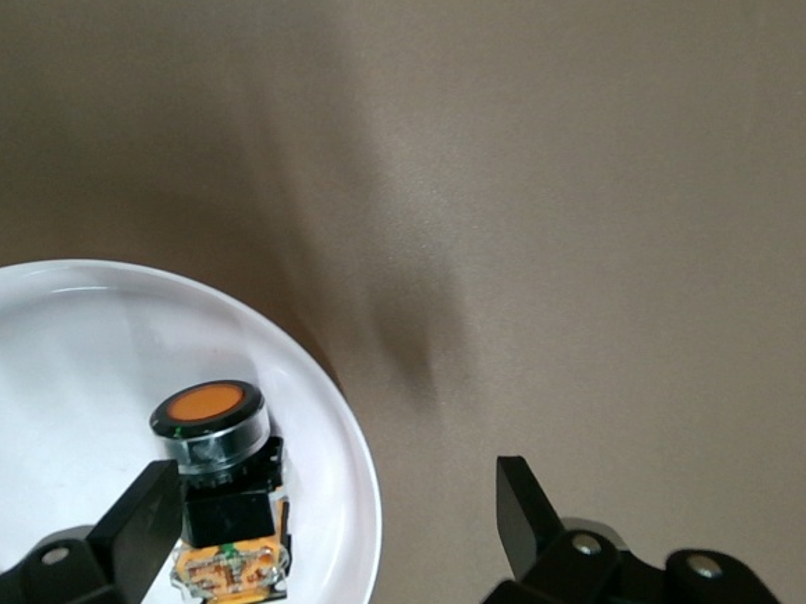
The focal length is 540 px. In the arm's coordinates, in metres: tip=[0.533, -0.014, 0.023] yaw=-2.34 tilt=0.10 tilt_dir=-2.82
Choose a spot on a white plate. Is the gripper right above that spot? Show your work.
White plate: at (50, 383)
Spot straight below the gripper: (335, 437)
Offset right in the picture ≈ -0.094 m
Offset up in the picture ≈ 0.021 m
Picture right, in the arm's axes = (cos(yaw), sin(yaw)) = (cos(-2.34), sin(-2.34)) = (-0.696, -0.718)
Picture up, in the arm's axes = (-sin(yaw), cos(yaw)) = (0.718, -0.696)
Move = offset right × picture right + offset up × picture up = -0.094 × (-0.696, -0.718) + 0.021 × (0.718, -0.696) = (0.081, 0.053) m
Target = tip + move = (0.533, -0.014) + (0.081, 0.053) = (0.614, 0.039) m
Length of the move = √(0.081² + 0.053²) = 0.097 m
Lined up (within 0.02 m)? 0.097 ≥ 0.02, so no
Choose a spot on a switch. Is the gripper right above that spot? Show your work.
Switch: at (220, 472)
Spot straight below the gripper: (335, 437)
Offset right in the picture ≈ -0.035 m
Offset up in the picture ≈ 0.000 m
Picture right, in the arm's axes = (cos(yaw), sin(yaw)) = (cos(-2.34), sin(-2.34)) = (-0.696, -0.718)
Picture up, in the arm's axes = (-sin(yaw), cos(yaw)) = (0.718, -0.696)
Move = offset right × picture right + offset up × picture up = -0.035 × (-0.696, -0.718) + 0.000 × (0.718, -0.696) = (0.024, 0.025) m
Target = tip + move = (0.533, -0.014) + (0.024, 0.025) = (0.557, 0.011) m
Length of the move = √(0.024² + 0.025²) = 0.035 m
Lined up (within 0.02 m)? 0.035 ≥ 0.02, so no
